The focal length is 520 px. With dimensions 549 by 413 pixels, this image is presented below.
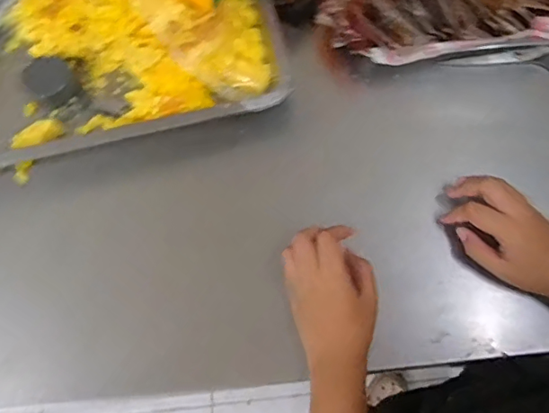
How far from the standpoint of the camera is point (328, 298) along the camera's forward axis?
0.457 meters

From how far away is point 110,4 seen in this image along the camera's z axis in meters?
0.563

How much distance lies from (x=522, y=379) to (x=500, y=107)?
0.283 metres

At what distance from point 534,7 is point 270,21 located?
28.7 cm

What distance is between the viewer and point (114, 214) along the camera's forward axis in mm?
605

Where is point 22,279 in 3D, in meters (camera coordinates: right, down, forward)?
(-0.257, 0.072, 0.562)

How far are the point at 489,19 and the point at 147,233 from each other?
443 millimetres

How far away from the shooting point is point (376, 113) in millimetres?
584

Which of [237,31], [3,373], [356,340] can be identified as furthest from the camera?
[237,31]

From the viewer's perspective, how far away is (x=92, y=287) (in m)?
0.583

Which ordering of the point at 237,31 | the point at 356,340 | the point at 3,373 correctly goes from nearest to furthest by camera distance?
the point at 356,340 < the point at 3,373 < the point at 237,31

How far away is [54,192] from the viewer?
1.936 feet

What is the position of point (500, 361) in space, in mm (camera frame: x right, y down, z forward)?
(214, 145, 489)

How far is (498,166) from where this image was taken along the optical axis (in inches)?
21.94

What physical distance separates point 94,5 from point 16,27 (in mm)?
114

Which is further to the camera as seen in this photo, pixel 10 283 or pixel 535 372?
pixel 10 283

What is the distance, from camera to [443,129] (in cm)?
57.0

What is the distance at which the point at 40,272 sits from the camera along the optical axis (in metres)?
0.569

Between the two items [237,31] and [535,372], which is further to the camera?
[237,31]

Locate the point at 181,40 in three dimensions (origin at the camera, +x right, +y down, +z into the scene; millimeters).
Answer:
(-101, -181, 560)

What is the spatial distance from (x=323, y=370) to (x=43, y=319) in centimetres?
29.7

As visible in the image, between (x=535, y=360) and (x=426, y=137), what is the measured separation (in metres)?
0.251
